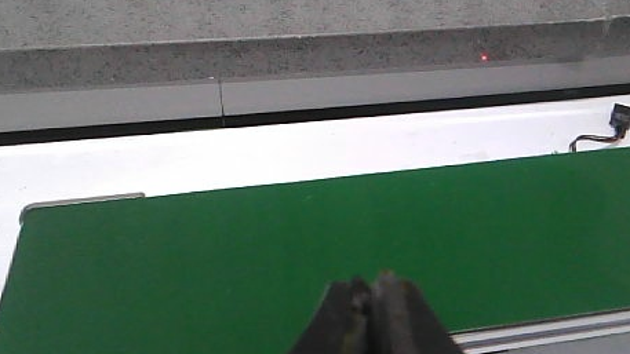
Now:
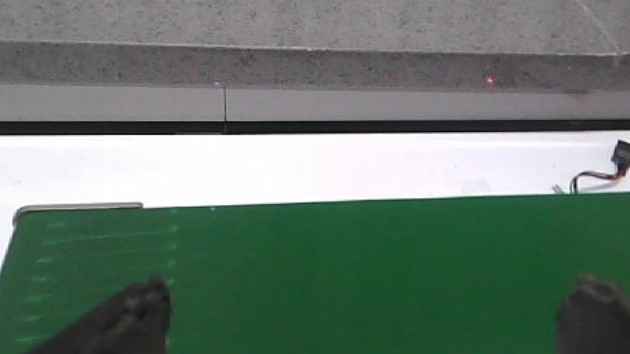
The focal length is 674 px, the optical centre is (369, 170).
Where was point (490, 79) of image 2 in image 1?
[481, 53]
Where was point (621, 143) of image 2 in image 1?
[617, 107]
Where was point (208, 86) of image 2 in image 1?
[203, 81]
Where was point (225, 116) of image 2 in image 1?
[222, 110]
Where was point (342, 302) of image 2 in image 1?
[347, 272]
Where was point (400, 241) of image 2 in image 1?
[401, 211]
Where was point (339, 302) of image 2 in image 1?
[344, 272]
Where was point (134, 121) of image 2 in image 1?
[134, 122]
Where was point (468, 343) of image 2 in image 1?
[473, 302]
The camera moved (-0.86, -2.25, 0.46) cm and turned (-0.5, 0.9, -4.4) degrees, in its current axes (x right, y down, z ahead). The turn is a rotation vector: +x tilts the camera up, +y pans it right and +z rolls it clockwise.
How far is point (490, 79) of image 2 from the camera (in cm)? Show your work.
In image 1: (481, 53)
Lens distortion: small
Without the rotation = (481, 53) rotated by (0.5, -0.9, 4.4) degrees = (479, 56)
Parallax in y = 56 − 79 = -23 px
Pixels from centre = 56 − 170 = -114 px
Depth = (focal length × move down − pixels from centre × move ahead) ÷ parallax = (674 × (-2.25) − (-114) × 0.46) ÷ (-23) = (-1516.5 − (-52.44)) ÷ (-23) = -1464.06 ÷ (-23) = 63.7 cm
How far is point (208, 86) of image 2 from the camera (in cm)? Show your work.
In image 1: (203, 81)
Lens distortion: small
Without the rotation = (203, 81) rotated by (0.5, -0.9, 4.4) degrees = (199, 62)
Parallax in y = 62 − 86 = -24 px
Pixels from centre = 62 − 170 = -108 px
Depth = (focal length × move down − pixels from centre × move ahead) ÷ parallax = (674 × (-2.25) − (-108) × 0.46) ÷ (-24) = (-1516.5 − (-49.68)) ÷ (-24) = -1466.82 ÷ (-24) = 61.1 cm
